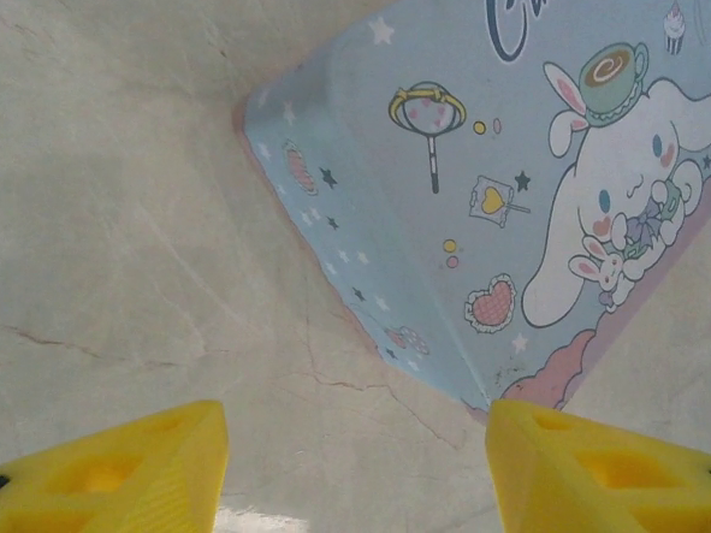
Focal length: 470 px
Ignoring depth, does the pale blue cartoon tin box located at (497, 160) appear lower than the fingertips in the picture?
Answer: no
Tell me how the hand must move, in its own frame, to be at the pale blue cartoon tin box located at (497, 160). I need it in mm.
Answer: 37 right / 38 up / 53 forward
